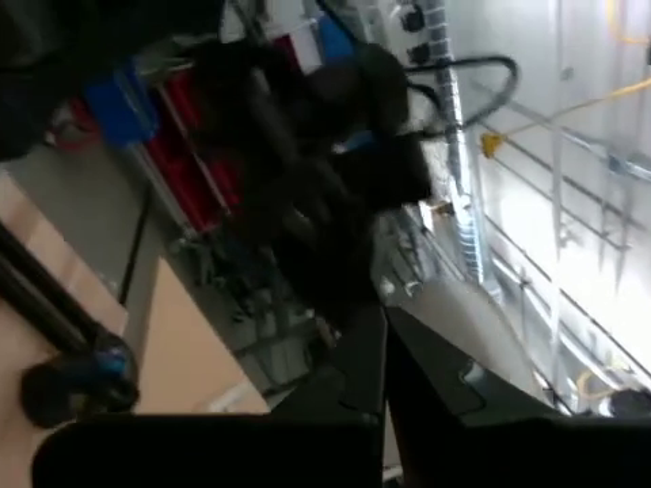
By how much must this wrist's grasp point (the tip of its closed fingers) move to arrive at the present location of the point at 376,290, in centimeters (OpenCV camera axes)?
(1.6, 0.8, 15.0)

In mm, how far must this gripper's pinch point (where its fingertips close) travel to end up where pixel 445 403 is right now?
49

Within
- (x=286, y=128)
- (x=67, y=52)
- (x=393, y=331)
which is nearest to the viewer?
(x=393, y=331)

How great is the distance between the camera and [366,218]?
0.869ft

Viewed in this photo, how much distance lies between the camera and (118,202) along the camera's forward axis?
9.082ft

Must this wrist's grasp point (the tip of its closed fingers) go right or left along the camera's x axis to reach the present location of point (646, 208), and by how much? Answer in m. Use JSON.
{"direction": "right", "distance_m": 1.929}

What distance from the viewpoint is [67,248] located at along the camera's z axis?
0.689 m

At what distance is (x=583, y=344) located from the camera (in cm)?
364.9

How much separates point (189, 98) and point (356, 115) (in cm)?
295.5

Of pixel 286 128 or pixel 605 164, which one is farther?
pixel 605 164

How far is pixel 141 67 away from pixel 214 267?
62.00 inches

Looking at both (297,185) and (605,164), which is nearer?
(297,185)

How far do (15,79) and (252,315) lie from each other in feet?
11.109

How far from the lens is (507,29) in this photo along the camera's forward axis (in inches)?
122.16

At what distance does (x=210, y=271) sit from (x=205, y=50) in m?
3.414

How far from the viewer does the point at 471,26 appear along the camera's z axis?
3.519 meters

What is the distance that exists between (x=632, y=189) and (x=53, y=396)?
3.088 meters

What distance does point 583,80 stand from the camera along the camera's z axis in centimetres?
263.5

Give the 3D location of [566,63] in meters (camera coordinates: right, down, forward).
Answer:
(1.518, -1.141, 2.706)

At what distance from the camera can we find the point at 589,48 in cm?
249.8

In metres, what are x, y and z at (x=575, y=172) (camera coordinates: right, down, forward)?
(1.777, -0.504, 3.047)

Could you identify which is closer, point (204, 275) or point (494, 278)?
point (204, 275)

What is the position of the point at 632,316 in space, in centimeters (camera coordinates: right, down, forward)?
(216.1, 51.2, 299.0)

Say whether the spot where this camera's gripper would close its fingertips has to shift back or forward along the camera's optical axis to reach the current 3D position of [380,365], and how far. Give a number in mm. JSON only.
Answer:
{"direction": "back", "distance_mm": 36}

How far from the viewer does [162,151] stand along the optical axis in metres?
3.103

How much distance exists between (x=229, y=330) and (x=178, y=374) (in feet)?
9.052

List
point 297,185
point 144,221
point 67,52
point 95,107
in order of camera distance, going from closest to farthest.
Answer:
point 297,185, point 67,52, point 95,107, point 144,221
